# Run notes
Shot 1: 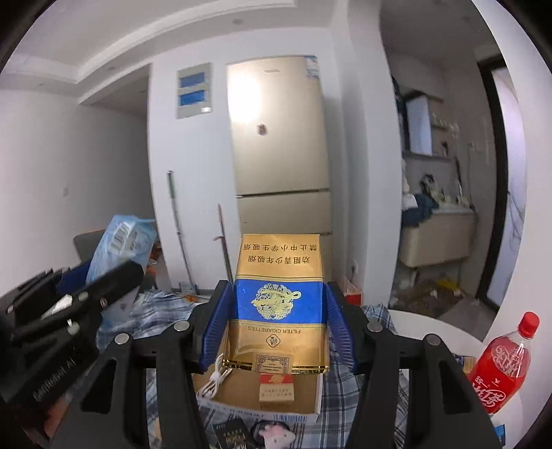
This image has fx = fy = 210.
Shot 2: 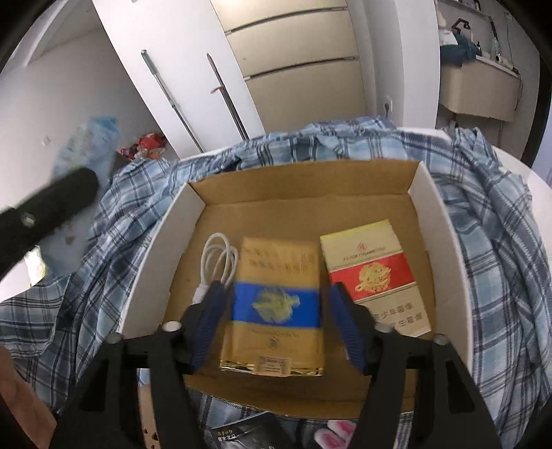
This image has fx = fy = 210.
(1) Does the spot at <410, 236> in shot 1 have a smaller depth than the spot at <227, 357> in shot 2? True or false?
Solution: false
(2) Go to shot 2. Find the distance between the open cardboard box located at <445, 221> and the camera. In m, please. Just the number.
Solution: 0.111
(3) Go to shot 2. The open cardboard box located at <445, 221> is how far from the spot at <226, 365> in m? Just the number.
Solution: 0.165
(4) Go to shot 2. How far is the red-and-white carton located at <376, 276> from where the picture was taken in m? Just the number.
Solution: 0.122
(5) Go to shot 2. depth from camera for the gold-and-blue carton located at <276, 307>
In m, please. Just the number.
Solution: 0.117
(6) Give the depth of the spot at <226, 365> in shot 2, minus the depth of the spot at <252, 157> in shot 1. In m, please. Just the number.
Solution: -0.992
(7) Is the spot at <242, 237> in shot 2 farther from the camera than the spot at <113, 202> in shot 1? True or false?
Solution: false
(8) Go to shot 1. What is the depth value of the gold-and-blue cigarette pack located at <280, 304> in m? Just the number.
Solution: 0.106
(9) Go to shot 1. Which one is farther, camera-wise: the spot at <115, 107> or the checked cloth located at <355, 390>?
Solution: spot at <115, 107>
